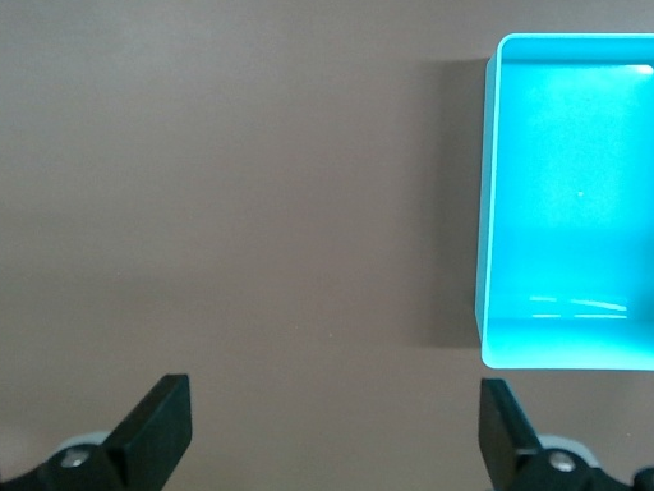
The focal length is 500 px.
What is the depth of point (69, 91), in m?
0.555
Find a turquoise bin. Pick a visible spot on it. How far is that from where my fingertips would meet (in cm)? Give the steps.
Where the fingertips would meet: pixel (339, 389), depth ≈ 16.4 cm
Turquoise bin: pixel (620, 137), depth ≈ 54.4 cm
Forward = object depth - fingertip depth = 54.4 - 16.4 = 38.0 cm
Right of the fingertips ≈ 28.5 cm
Down from the fingertips ≈ -13.9 cm
Distance = √(forward² + right² + down²) = √(38.0² + 28.5² + (-13.9)²) = 49.5 cm
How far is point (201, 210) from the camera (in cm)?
57.6
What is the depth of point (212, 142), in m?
0.561
